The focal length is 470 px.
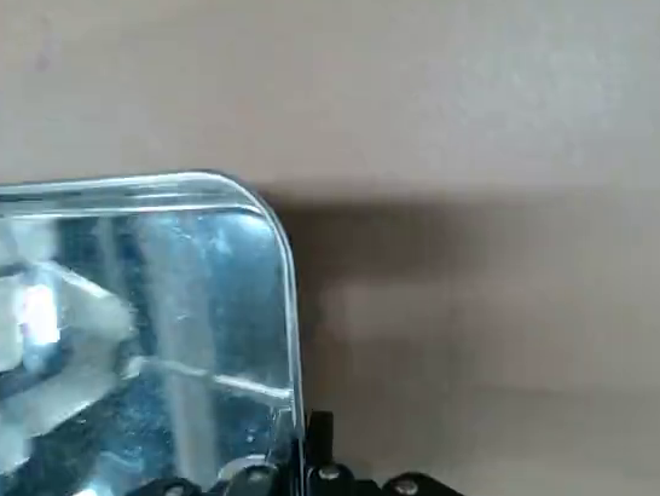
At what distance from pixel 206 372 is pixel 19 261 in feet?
0.29

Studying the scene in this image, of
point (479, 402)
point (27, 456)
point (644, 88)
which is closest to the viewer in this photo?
point (644, 88)

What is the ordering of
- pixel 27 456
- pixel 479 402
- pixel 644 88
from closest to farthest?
pixel 644 88, pixel 479 402, pixel 27 456

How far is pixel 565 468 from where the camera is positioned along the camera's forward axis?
16.8 cm

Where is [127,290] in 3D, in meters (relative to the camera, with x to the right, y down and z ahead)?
(-0.077, 0.016, 0.178)

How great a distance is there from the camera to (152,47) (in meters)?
0.18

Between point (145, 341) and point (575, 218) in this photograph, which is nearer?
point (575, 218)

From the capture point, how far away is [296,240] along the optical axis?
18.2 cm

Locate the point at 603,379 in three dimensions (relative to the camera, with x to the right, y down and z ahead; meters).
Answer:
(0.095, 0.046, 0.160)

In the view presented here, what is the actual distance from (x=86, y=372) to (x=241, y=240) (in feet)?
0.30

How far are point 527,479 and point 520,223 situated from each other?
0.10 metres

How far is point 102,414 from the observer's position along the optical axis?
7.39 inches

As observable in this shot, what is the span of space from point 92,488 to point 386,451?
0.12 meters

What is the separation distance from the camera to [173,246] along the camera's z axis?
16.9 centimetres

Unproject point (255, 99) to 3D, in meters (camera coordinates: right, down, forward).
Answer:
(-0.028, -0.055, 0.177)

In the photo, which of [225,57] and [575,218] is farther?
[225,57]

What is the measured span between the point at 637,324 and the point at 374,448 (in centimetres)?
10.7

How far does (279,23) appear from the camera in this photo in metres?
0.17

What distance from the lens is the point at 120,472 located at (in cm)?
18.8

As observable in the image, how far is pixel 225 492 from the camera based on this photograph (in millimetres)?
101

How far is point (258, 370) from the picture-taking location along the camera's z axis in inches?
6.58

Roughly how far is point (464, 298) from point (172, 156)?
0.416 ft
